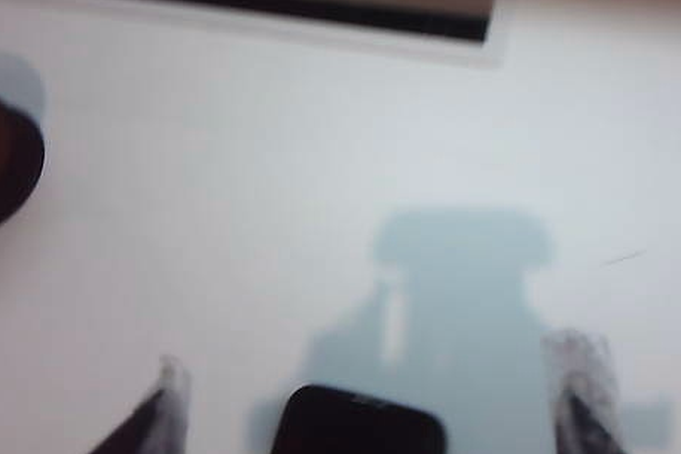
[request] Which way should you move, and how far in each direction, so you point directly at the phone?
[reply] Left 35 mm, down 210 mm.
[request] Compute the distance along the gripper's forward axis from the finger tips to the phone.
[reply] 135 mm.
